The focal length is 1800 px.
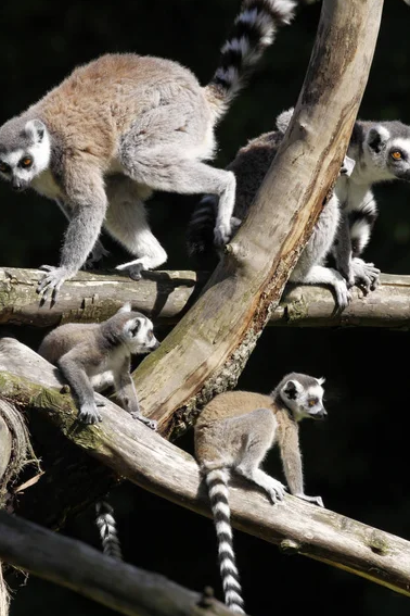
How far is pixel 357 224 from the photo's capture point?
1083 centimetres

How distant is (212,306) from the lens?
816cm

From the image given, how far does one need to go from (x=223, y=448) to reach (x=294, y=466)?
0.79 meters

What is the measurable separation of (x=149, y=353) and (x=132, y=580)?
16.4 feet

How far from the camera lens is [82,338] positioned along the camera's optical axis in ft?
26.1

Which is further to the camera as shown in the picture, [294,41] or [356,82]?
[294,41]

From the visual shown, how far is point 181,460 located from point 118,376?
0.79m

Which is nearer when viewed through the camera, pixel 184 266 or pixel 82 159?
pixel 82 159

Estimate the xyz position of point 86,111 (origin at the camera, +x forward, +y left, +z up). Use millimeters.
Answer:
(9739, 644, 1064)

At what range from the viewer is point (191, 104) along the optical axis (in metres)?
10.1

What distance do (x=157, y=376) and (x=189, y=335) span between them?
0.85 ft

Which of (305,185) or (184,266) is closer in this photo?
(305,185)

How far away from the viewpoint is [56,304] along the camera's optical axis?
8493 millimetres

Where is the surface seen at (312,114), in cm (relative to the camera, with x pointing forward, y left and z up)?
(806, -48, 87)

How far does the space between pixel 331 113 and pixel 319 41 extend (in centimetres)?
34

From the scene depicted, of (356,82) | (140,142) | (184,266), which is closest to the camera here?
(356,82)

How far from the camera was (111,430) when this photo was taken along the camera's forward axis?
23.1 feet

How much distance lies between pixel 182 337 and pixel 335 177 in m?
1.06

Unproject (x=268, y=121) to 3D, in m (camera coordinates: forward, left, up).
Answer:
(14.15, -0.50, 1.47)

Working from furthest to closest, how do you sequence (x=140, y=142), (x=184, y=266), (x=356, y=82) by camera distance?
(x=184, y=266)
(x=140, y=142)
(x=356, y=82)

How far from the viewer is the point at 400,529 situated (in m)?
13.7

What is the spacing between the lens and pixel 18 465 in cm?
711

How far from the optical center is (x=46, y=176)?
32.6ft
